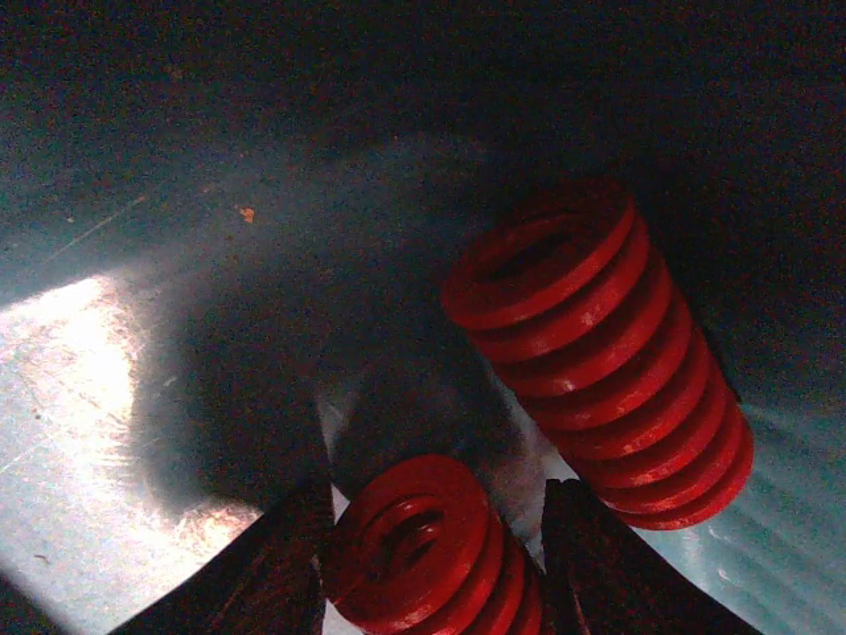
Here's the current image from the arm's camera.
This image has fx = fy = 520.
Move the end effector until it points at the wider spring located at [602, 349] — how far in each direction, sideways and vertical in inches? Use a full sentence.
In the wrist camera view, aligning the jaws with the wider spring located at [602, 349] takes a move of 0.8 inches right and 1.6 inches up.
